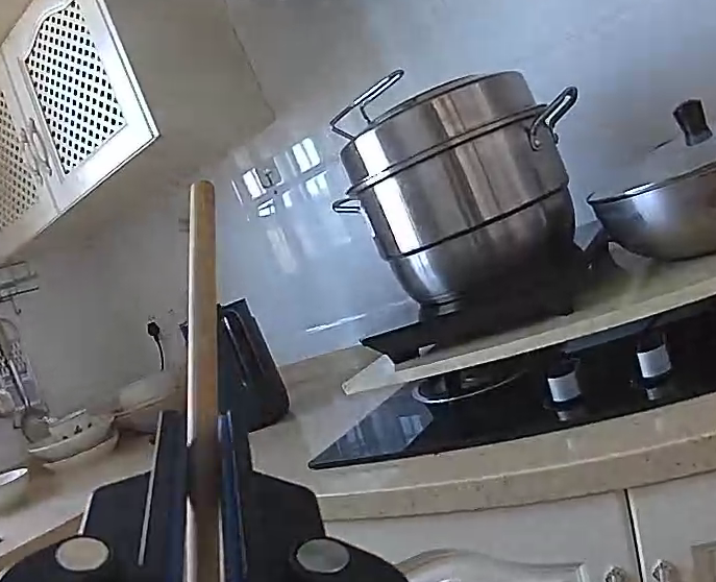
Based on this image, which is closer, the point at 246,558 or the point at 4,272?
the point at 246,558

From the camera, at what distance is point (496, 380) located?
812 millimetres

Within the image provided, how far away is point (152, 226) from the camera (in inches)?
62.53

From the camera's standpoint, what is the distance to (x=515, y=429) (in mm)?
650

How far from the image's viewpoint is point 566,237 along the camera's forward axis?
0.791 m

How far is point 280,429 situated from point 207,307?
964 mm

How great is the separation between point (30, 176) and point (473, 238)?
1.043 meters

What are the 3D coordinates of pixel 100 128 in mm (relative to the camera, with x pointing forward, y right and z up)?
(1132, -483, 313)

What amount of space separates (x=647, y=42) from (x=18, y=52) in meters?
1.265

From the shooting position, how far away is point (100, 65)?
1084 mm

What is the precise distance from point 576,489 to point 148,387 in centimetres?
121.7

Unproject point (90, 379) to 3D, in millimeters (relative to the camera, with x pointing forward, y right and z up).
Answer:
(1604, -706, -242)

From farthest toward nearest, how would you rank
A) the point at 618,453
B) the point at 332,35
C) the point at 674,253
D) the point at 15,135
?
the point at 15,135 > the point at 332,35 > the point at 674,253 > the point at 618,453

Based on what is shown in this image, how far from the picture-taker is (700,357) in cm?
60.2

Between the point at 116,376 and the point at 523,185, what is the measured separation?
1304mm

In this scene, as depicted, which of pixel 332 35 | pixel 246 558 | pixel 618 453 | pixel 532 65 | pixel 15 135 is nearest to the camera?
pixel 246 558

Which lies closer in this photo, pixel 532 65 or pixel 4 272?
pixel 532 65

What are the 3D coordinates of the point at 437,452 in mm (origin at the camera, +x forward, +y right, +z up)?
(692, 92, -174)

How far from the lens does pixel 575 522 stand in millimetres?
548

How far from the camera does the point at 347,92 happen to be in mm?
1215

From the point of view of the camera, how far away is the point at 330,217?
4.336 ft

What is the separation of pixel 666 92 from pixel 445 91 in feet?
1.420

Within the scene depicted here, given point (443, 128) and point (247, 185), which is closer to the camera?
point (443, 128)
